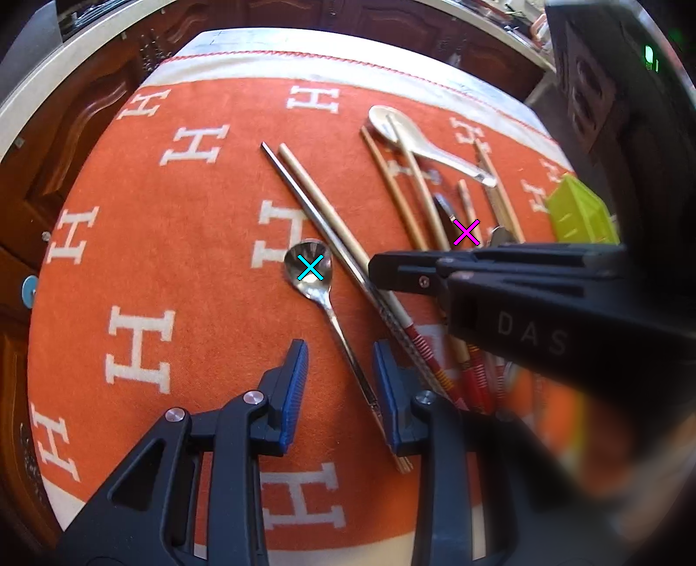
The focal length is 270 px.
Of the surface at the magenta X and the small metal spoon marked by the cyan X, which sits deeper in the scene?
The more distant is the surface at the magenta X.
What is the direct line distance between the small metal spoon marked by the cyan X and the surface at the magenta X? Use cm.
roughly 12.6 centimeters
